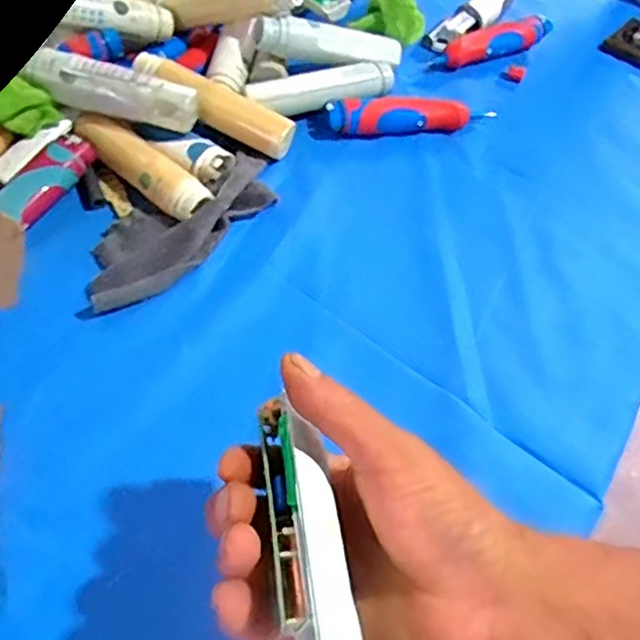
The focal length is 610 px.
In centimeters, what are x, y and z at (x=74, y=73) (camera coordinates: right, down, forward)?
(-18.5, -18.6, 46.3)

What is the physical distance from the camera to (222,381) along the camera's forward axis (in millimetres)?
408

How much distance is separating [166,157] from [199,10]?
17.4 centimetres

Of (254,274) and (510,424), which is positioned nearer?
(510,424)

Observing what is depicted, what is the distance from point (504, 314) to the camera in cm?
44.3

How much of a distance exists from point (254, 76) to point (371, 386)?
31.9cm

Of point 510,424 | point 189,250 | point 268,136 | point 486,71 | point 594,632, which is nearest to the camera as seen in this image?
point 594,632

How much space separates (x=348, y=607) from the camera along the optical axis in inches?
8.97

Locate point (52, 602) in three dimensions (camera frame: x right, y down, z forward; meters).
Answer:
(-0.138, 0.146, 0.317)

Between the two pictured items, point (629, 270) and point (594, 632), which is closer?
point (594, 632)

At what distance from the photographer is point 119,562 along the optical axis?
1.093ft

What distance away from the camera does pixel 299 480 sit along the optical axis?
0.839ft

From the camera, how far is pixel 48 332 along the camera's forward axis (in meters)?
0.41

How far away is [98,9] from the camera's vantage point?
510 millimetres

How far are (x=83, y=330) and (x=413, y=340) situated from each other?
223 mm

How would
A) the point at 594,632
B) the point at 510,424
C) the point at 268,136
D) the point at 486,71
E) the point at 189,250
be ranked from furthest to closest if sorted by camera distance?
1. the point at 486,71
2. the point at 268,136
3. the point at 189,250
4. the point at 510,424
5. the point at 594,632

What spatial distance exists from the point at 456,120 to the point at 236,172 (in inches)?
7.90

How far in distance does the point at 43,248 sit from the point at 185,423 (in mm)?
182

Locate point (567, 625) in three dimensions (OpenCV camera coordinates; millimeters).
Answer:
(94, 116, 233)

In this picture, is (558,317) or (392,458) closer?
(392,458)

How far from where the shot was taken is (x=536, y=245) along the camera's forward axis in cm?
48.4

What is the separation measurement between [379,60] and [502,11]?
197 millimetres

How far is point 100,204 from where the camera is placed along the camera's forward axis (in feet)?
1.56
